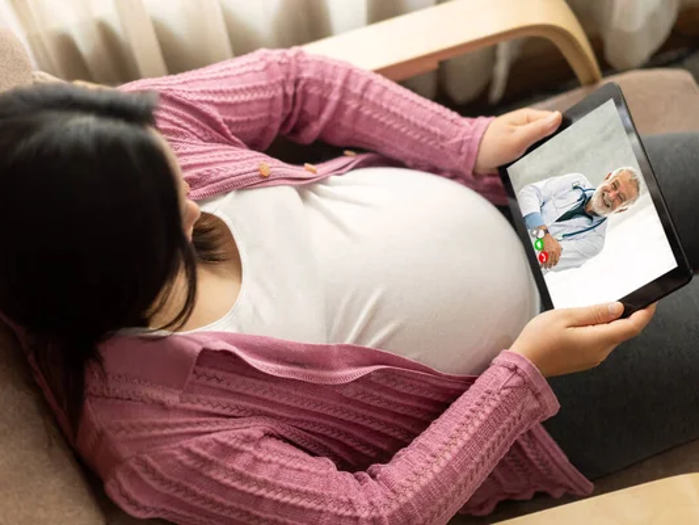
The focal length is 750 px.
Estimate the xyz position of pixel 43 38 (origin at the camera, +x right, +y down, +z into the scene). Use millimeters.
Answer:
(-436, -319, 1072)

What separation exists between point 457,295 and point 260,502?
0.31 metres

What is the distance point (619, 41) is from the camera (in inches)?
53.0

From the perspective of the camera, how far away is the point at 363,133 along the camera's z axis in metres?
1.00

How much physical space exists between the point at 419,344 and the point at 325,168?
0.87 feet

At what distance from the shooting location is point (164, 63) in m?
1.18

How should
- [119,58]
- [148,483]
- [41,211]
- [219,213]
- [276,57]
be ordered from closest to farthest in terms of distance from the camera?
[41,211], [148,483], [219,213], [276,57], [119,58]

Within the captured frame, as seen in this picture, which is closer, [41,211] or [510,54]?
[41,211]

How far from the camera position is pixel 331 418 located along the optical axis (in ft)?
2.53

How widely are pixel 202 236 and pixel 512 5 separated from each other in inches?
21.8

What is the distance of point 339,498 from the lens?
704mm

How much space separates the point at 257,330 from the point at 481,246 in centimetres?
29

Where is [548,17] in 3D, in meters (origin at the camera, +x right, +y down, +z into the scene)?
(0.27, -0.33, 1.02)

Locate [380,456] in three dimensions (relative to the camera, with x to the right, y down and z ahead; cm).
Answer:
(4, 22, 83)

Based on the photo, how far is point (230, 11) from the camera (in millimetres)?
1173

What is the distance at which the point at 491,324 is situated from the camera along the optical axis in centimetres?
85

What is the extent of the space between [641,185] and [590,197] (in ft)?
0.19

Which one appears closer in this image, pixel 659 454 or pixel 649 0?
pixel 659 454

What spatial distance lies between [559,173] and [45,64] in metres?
0.76

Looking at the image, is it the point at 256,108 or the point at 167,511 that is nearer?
the point at 167,511

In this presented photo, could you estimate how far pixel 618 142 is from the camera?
81cm

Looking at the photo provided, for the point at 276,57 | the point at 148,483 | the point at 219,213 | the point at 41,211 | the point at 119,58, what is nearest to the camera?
the point at 41,211

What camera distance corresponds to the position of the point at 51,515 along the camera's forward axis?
2.10 ft
